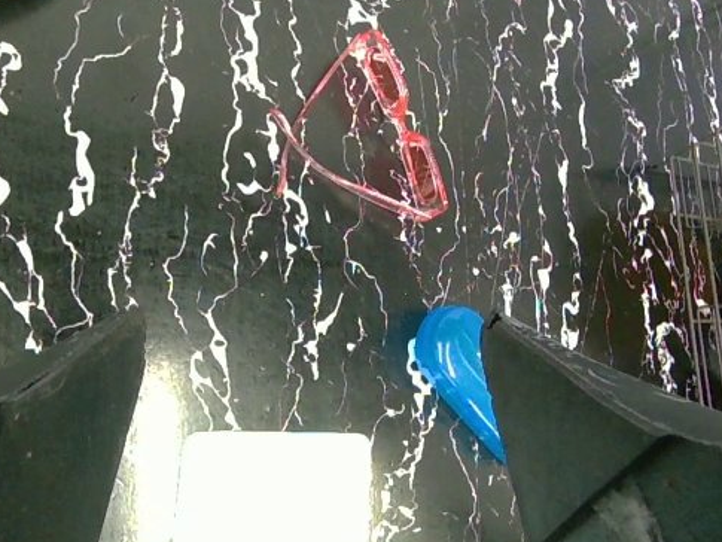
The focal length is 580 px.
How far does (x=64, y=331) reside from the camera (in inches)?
12.63

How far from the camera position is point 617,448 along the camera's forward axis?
0.09 m

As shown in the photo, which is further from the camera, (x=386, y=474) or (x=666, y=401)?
(x=386, y=474)

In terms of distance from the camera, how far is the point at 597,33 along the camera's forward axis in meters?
0.63

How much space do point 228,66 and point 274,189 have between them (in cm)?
9.3

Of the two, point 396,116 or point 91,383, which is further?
point 396,116

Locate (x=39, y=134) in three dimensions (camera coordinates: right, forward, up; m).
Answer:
(-0.190, 0.326, 0.080)

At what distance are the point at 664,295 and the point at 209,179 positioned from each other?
490mm

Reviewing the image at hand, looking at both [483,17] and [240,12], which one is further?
[483,17]

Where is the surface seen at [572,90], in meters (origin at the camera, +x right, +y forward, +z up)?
(0.212, 0.592, 0.182)

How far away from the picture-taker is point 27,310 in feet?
1.02

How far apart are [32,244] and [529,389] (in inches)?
11.77

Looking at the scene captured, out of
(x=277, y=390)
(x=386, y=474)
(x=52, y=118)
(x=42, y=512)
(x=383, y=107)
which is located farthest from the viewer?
(x=383, y=107)

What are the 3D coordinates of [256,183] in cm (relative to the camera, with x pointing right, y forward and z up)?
(-7.2, 39.6, 6.0)

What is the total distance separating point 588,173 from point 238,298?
1.267ft

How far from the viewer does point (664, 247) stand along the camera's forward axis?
0.64 m

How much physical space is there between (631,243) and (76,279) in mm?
523

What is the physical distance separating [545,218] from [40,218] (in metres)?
0.42

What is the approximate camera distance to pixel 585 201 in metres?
0.58

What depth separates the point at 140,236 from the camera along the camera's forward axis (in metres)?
0.35

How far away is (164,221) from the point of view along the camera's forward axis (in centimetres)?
35.9

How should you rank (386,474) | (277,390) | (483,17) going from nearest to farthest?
(277,390), (386,474), (483,17)

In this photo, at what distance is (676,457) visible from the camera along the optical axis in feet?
0.24
